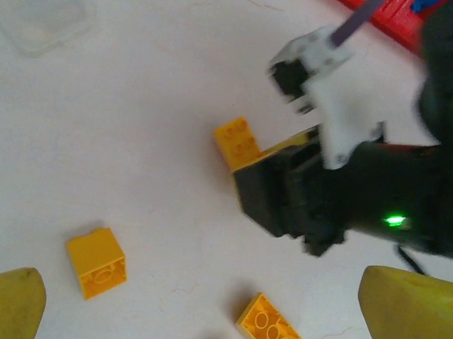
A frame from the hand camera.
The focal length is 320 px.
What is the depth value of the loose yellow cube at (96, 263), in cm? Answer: 20.5cm
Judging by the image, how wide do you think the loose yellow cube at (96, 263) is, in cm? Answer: 3.2cm
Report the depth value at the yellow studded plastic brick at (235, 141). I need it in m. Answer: 0.279m
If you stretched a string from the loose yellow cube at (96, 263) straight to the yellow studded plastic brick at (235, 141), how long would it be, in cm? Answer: 15.0cm
